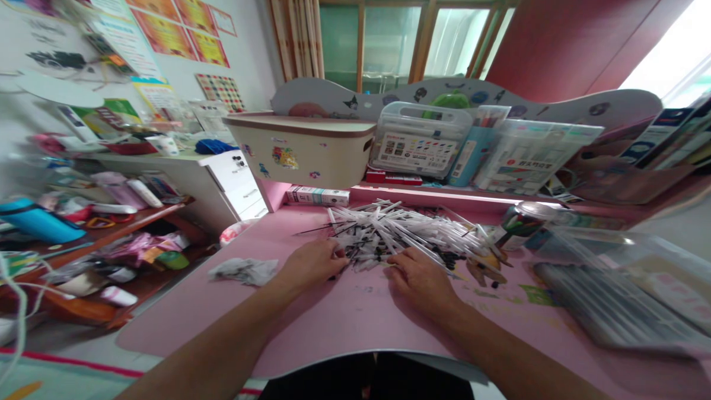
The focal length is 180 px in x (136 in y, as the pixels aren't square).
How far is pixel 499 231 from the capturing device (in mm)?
389

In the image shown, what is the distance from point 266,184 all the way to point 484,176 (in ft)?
1.553

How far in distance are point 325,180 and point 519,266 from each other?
1.453 feet

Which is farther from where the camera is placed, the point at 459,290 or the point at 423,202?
the point at 423,202

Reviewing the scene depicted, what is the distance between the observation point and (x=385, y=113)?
1.094 ft

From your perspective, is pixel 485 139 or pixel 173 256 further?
pixel 173 256

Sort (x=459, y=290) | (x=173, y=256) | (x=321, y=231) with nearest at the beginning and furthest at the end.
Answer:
1. (x=459, y=290)
2. (x=321, y=231)
3. (x=173, y=256)

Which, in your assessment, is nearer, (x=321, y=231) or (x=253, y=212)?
(x=321, y=231)

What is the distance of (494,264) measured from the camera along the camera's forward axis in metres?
0.348

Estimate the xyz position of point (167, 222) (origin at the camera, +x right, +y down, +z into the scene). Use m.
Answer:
(-0.977, 0.160, 1.016)

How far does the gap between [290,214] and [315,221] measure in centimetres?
8.5

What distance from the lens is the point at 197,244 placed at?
109.4 centimetres

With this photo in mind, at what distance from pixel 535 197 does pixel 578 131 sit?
0.156 meters

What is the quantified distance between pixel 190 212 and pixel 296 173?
1.101 m

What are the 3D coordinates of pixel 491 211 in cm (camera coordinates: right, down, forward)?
(37.9, 4.2, 49.2)

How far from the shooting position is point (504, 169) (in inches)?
12.24

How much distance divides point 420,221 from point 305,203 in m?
0.336

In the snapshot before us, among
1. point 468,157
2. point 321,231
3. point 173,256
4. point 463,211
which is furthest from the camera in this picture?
point 173,256

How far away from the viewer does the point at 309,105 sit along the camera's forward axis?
1.351ft

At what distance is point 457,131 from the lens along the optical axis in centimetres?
32.3

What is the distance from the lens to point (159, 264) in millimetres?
965

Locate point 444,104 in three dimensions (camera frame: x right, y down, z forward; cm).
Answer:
(17.0, -24.0, 34.2)

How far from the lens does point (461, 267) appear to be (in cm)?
34.3
